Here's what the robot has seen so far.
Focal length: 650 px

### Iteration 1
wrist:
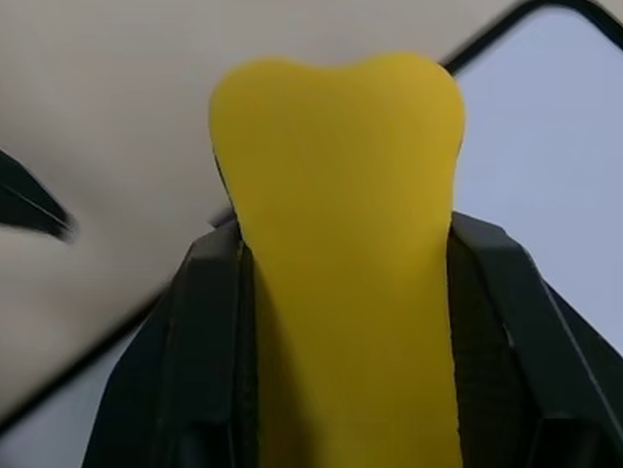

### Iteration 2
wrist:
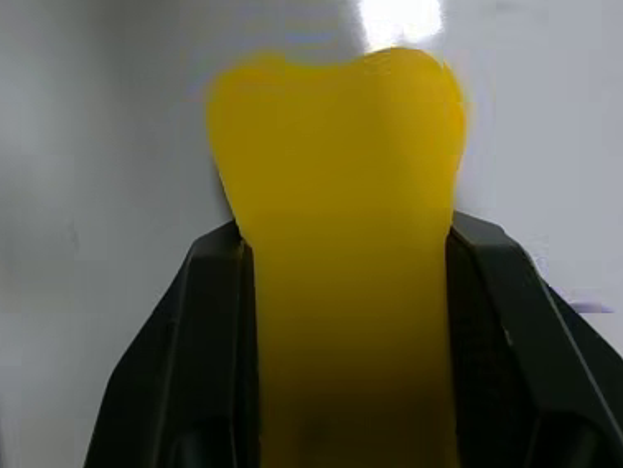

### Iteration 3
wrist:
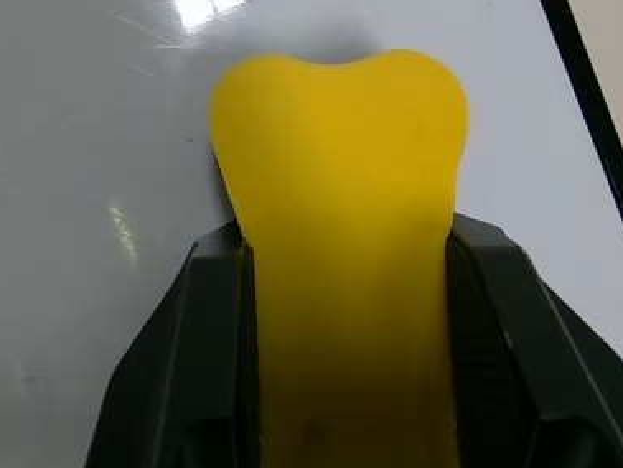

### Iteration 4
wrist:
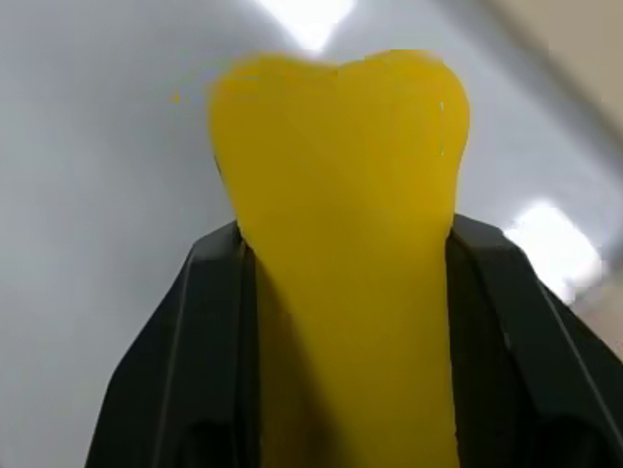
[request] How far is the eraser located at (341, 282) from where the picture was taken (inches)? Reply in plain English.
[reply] Around 3.4 inches.
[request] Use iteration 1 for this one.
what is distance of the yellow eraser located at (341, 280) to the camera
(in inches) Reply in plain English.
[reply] Estimated at 3.5 inches.
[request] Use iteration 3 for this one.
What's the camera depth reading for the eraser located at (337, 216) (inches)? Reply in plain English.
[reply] The eraser located at (337, 216) sits about 3.4 inches away.
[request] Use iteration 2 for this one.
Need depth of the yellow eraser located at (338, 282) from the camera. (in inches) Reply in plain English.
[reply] Roughly 3.3 inches from the viewpoint.
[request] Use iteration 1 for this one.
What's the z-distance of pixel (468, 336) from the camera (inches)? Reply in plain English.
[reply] Roughly 3.3 inches from the viewpoint.
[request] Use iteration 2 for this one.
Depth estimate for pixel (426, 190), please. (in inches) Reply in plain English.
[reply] It's roughly 3.4 inches from the lens.
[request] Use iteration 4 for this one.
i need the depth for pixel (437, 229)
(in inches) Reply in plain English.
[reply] Looks like 3.4 inches.
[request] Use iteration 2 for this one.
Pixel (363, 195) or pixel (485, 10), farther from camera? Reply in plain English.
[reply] Pixel (485, 10) is farther.
